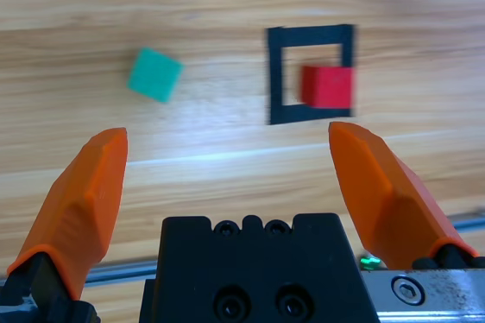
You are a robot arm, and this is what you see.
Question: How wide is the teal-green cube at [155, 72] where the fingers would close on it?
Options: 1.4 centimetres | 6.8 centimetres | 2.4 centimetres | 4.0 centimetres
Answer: 4.0 centimetres

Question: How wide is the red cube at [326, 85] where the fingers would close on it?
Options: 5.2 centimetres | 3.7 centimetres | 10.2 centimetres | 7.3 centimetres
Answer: 5.2 centimetres

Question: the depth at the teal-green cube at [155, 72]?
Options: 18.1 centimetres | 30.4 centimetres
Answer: 30.4 centimetres

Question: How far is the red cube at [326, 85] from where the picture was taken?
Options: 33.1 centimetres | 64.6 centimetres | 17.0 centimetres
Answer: 33.1 centimetres

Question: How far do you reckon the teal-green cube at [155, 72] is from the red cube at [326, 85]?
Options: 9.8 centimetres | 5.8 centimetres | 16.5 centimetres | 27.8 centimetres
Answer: 16.5 centimetres

